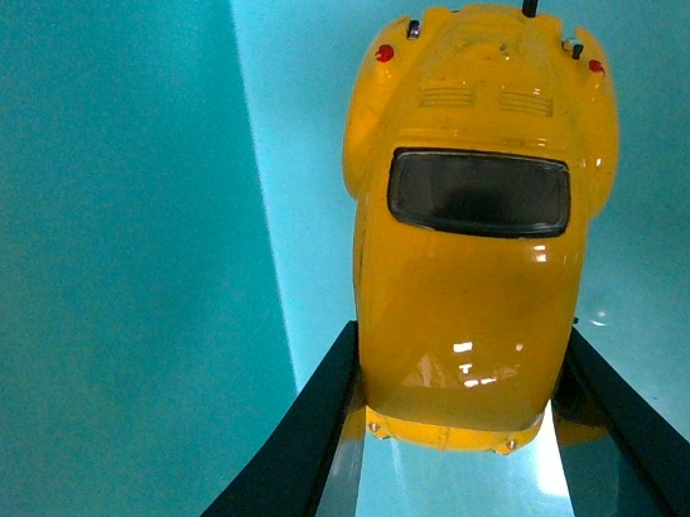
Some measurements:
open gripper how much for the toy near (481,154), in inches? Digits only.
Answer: 1.4
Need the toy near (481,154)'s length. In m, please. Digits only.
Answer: 0.077
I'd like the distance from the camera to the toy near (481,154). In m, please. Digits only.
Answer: 0.074
